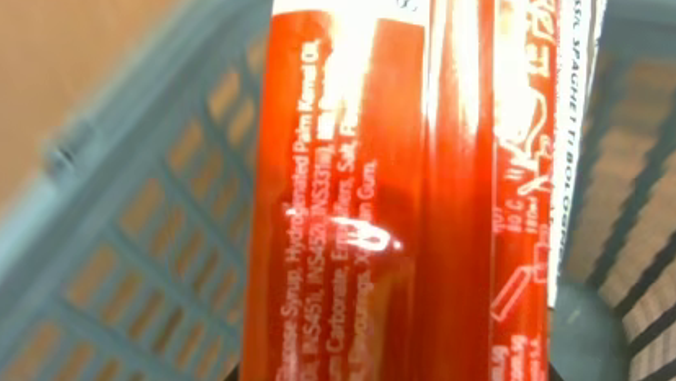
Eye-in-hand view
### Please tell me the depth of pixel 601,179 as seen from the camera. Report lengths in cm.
29.6 cm.

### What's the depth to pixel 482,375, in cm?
6.1 cm.

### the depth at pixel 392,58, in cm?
6.4 cm.

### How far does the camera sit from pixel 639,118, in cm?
24.8 cm.

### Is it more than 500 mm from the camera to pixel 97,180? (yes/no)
No.

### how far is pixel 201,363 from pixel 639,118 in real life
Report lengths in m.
0.271 m.

